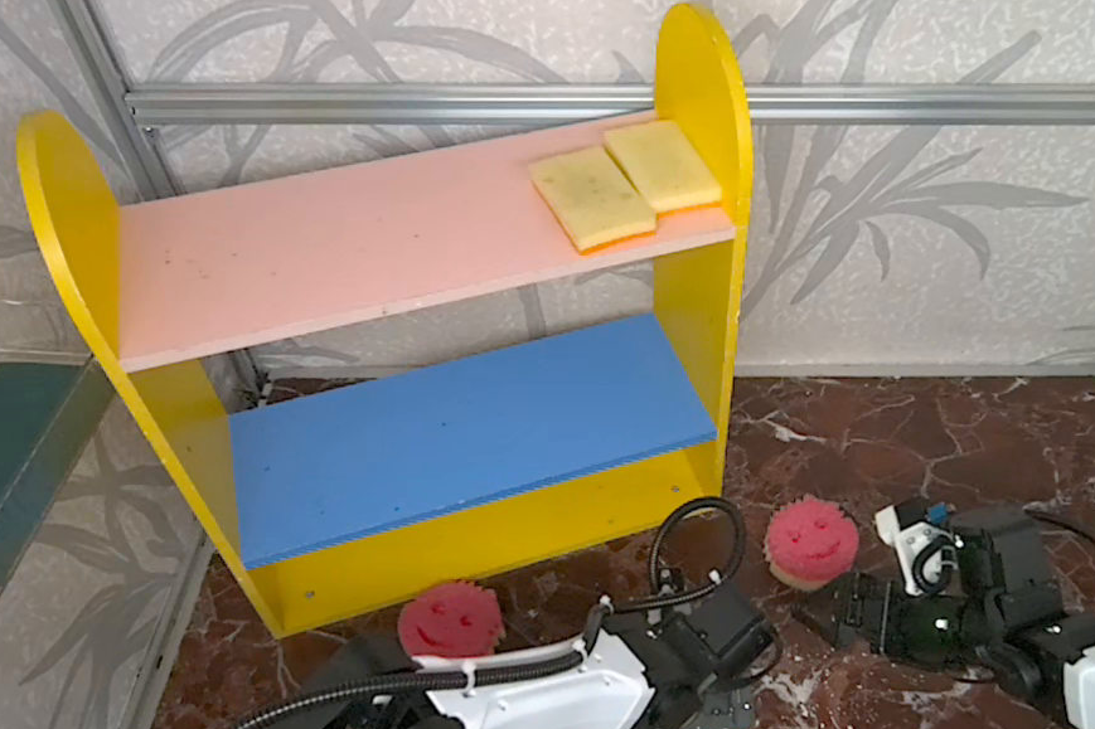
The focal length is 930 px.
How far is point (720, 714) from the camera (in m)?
0.817
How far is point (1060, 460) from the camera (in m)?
1.152
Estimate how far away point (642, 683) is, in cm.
62.0
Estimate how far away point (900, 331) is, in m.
1.244
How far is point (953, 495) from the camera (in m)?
1.116
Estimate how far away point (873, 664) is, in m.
0.974
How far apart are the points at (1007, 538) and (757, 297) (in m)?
0.579
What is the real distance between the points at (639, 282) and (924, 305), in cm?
37.5
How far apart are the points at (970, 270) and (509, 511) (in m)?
0.656
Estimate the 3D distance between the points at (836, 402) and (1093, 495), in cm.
32.8
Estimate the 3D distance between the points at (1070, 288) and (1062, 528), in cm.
52.3
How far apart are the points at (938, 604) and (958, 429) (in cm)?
46.5
